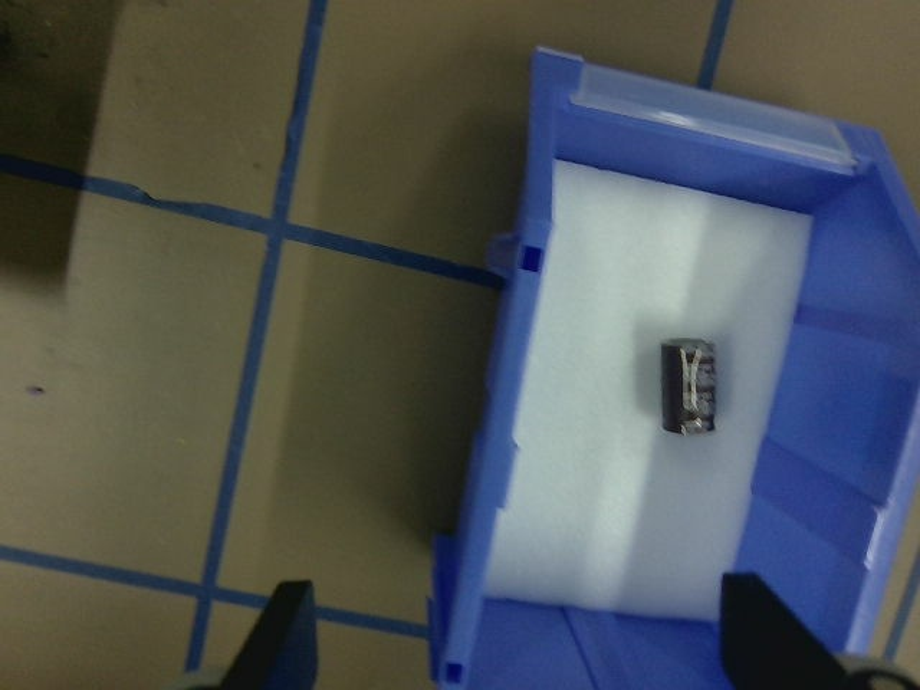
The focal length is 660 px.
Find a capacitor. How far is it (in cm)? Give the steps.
Location: (687, 358)
Edge pixels: (688, 338), (688, 434)
Size in pixels = 434 - 338 = 96 px
Actual size ≈ 6.0 cm
Distance from the camera = focal length · actual size / size in pixels = 660 · 6.0 / 96 = 41.2 cm
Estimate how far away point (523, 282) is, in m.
0.29
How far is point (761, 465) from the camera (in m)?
0.44
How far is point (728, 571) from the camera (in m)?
0.45
